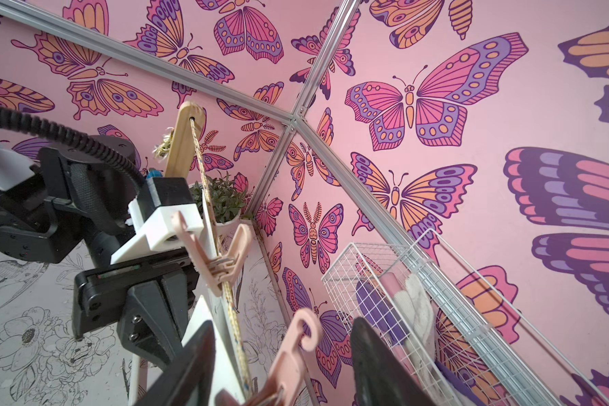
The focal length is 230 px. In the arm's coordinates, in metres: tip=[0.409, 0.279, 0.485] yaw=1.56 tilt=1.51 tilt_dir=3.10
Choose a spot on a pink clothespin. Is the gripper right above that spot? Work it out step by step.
Pink clothespin: pixel (219, 270)
Spot straight below the gripper: (277, 342)
Gap right in the picture ≈ -0.030 m
Gap up in the picture ≈ 0.039 m
Picture right, in the arm's axes = (cos(yaw), sin(yaw)) = (cos(1.56), sin(1.56)) = (0.011, 1.000)
Picture up, in the arm's axes = (-sin(yaw), cos(yaw)) = (-1.000, 0.011)
Move = gap right × picture right + gap up × picture up = -0.030 × (0.011, 1.000) + 0.039 × (-1.000, 0.011) = (-0.039, -0.030) m
Target = tip + move = (0.409, 0.279) + (-0.039, -0.030) = (0.370, 0.249) m
Distance to move = √((-0.039)² + (-0.030)²) = 0.049 m
Lined up (within 0.02 m)? 0.049 ≥ 0.02, so no
